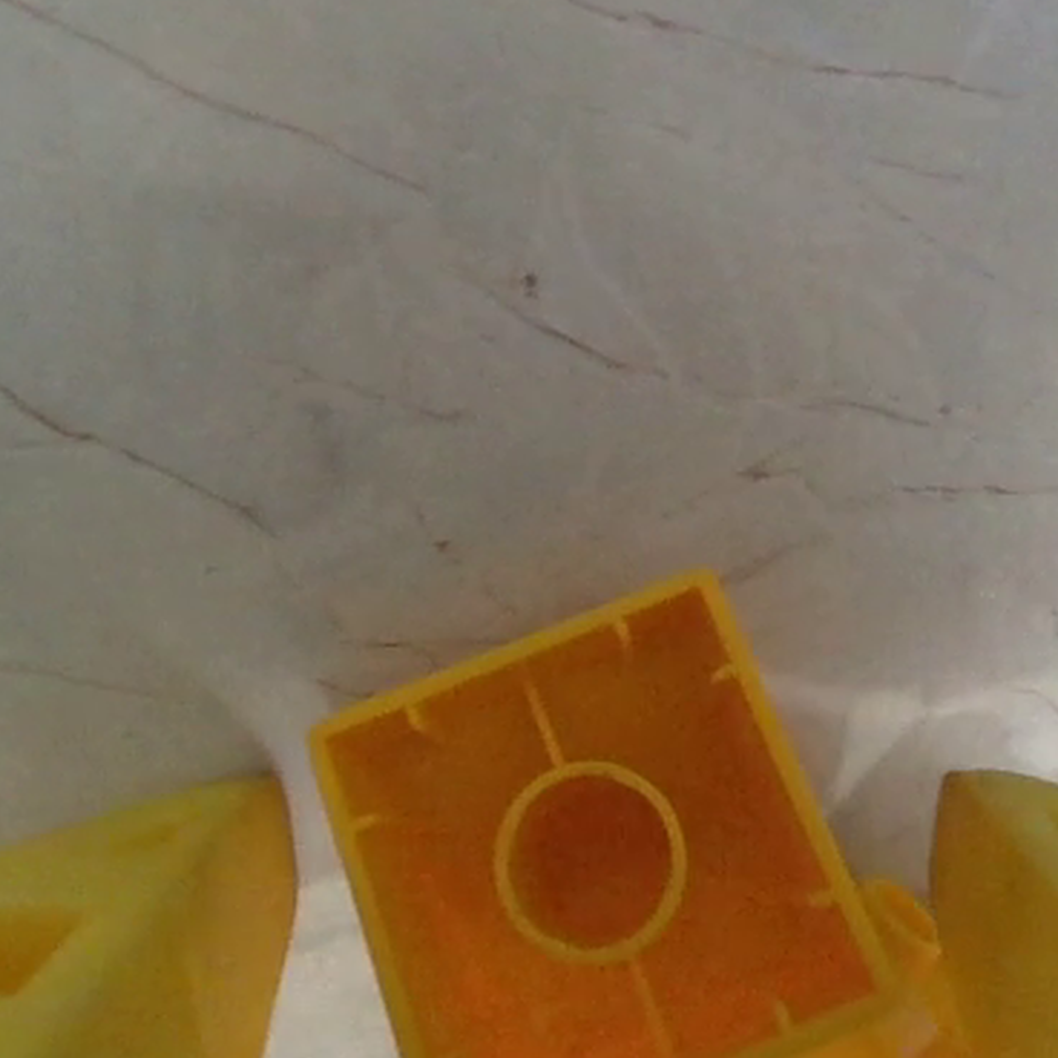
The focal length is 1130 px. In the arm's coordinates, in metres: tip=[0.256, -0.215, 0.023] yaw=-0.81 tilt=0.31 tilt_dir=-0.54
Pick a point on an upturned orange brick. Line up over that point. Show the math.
Upturned orange brick: pixel (602, 849)
Going straight down, the gripper lands at: (608, 833)
Gap right in the image ≈ -0.002 m
Gap up in the image ≈ 0.003 m
Image right, in the arm's axes = (cos(yaw), sin(yaw)) = (cos(-0.81), sin(-0.81)) = (0.689, -0.724)
Image up, in the arm's axes = (-sin(yaw), cos(yaw)) = (0.724, 0.689)
Move = gap right · image right + gap up · image up = -0.002 · (0.689, -0.724) + 0.003 · (0.724, 0.689) = (0.001, 0.004) m
Goal = tip + move = (0.256, -0.215) + (0.001, 0.004) = (0.257, -0.211) m
Length of the move = √(0.001² + 0.004²) = 0.004 m
Lined up before the move (within 0.02 m)? 0.004 < 0.02, so yes
